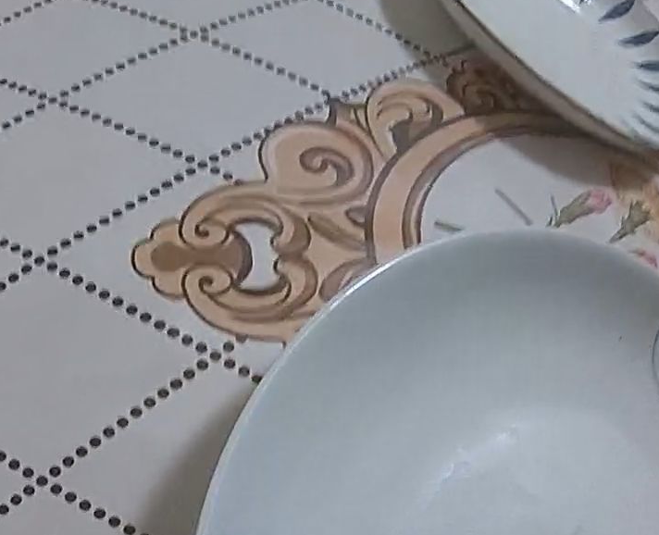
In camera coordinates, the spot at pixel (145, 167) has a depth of 7.2 inches.
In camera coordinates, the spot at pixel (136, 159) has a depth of 7.2 inches.
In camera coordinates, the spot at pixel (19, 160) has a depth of 6.8 inches.
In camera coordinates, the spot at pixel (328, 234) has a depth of 7.5 inches.
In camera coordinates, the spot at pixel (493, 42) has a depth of 8.8 inches.
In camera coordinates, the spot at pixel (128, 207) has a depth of 6.9 inches.
